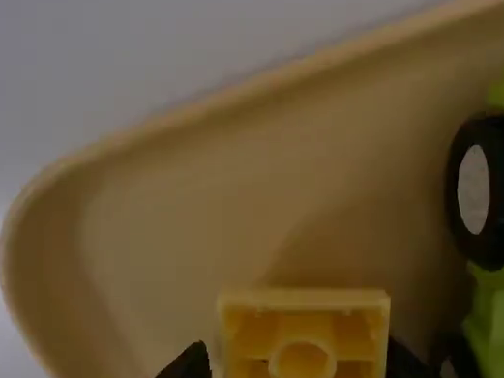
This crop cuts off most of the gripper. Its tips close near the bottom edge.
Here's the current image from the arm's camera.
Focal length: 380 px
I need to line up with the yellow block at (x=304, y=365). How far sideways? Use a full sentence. The sideways correction needed to align the end effector with the yellow block at (x=304, y=365) is 0.2 centimetres to the right.
